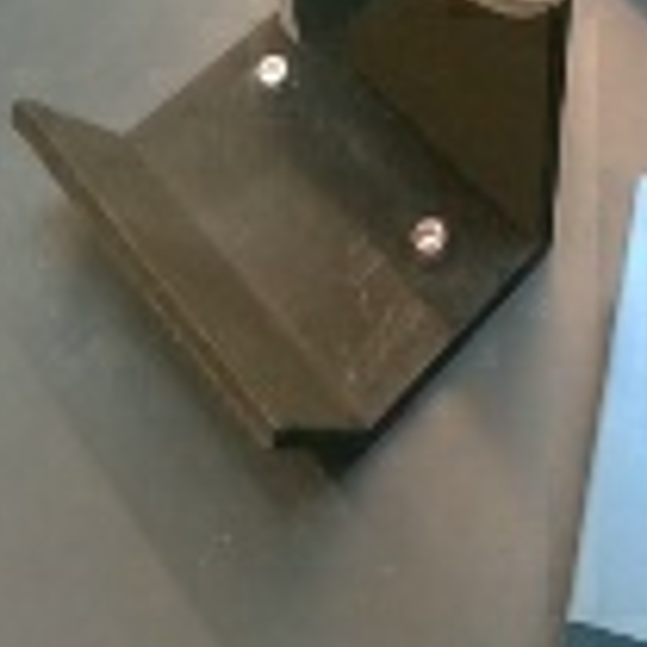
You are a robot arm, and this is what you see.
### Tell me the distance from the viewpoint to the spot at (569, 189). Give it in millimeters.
From the viewpoint of this photo, the spot at (569, 189) is 306 millimeters away.

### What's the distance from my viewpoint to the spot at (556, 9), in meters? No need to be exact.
From the lens, the spot at (556, 9) is about 0.24 meters away.

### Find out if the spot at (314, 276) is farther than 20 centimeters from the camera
Yes.

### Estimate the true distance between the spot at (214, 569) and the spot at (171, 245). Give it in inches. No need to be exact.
A string stretched from the spot at (214, 569) to the spot at (171, 245) would measure 3 inches.

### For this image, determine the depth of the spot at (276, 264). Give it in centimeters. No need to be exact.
The z-distance from the camera to the spot at (276, 264) is 30 centimeters.

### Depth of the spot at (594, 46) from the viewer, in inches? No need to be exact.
In camera coordinates, the spot at (594, 46) has a depth of 13 inches.

